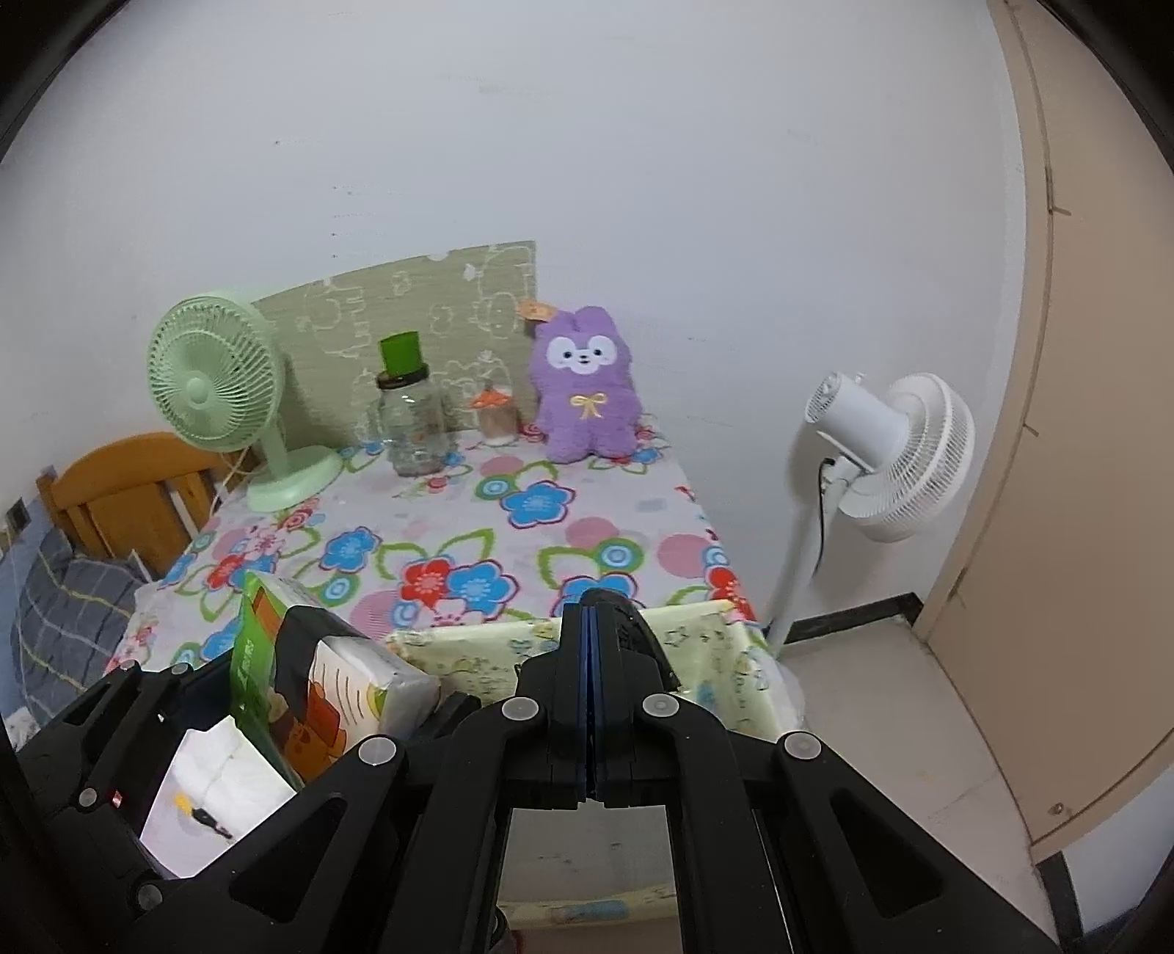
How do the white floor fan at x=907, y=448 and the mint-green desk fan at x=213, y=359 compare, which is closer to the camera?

The mint-green desk fan.

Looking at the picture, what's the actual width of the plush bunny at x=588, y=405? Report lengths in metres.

0.123 metres.

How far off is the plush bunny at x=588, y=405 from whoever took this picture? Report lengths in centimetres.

55.7 centimetres.

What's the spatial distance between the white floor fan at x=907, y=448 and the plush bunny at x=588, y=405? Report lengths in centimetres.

47.3 centimetres.

